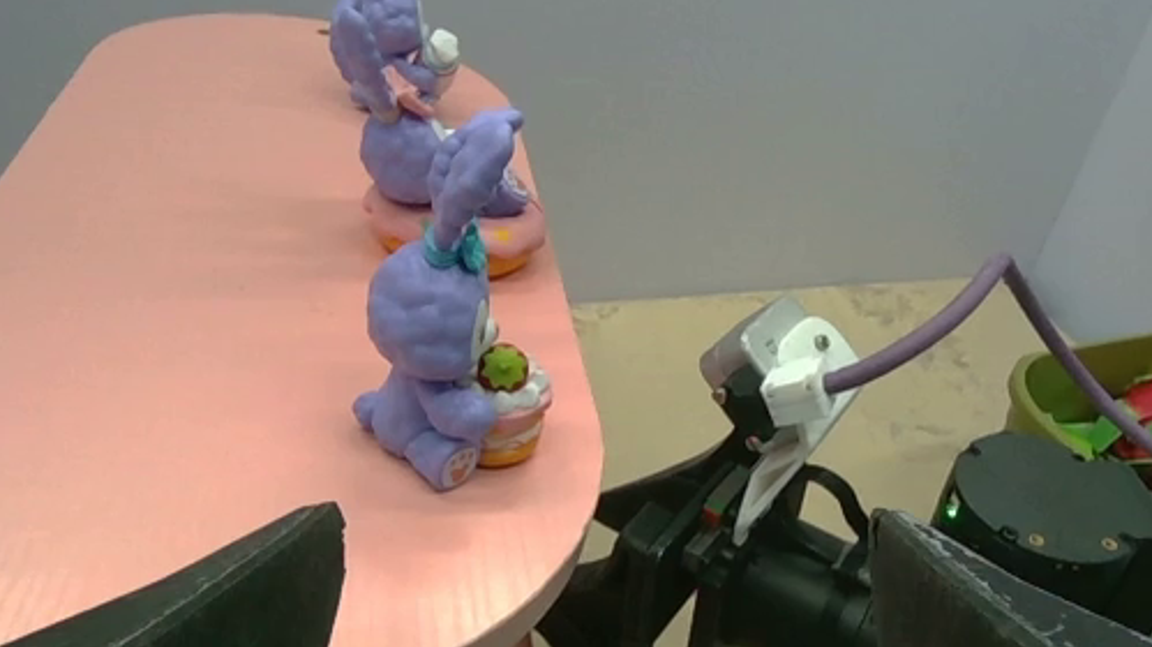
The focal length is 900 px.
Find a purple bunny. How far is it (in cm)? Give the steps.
Position in the image: (430, 417)
Edges: (419, 473), (448, 136)
Span in pixels = sqrt((448 - 419)**2 + (473 - 136)**2) = 338 px
Real span ~ 8.1 cm
Depth = focal length * real span / span in pixels = 900 * 8.1 / 338 = 21.6 cm
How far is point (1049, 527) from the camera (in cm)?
25.9
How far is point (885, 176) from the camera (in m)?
1.005
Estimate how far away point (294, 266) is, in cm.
28.5
